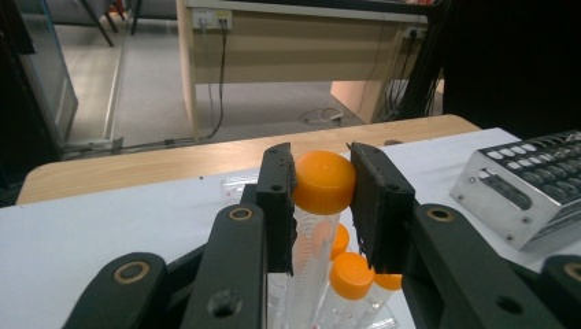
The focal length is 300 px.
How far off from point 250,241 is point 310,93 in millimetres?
2439

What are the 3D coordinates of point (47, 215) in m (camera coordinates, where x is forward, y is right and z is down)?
(0.298, -0.245, 0.052)

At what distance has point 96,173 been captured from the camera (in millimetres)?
384

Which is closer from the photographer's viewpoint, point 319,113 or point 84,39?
point 319,113

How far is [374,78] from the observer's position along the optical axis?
178.1 cm

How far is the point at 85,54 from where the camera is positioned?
2535 millimetres

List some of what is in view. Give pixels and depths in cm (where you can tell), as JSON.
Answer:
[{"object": "metal rack", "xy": [526, 185], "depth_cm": 31.7}, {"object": "clear tube", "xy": [324, 181]}]

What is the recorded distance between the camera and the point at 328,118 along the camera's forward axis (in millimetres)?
2088

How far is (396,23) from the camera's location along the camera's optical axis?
1616 mm

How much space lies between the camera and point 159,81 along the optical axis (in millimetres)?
2256

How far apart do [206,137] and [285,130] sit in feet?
1.60

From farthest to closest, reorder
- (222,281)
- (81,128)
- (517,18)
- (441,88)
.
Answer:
(81,128)
(441,88)
(517,18)
(222,281)

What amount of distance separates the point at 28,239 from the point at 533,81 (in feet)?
4.62

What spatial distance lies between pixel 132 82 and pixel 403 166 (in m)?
2.27

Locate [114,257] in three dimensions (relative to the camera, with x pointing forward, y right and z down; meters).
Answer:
(0.269, -0.160, 0.084)

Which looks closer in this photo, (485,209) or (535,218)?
(535,218)

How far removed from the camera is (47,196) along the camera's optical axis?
0.34 m

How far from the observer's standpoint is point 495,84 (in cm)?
119.2
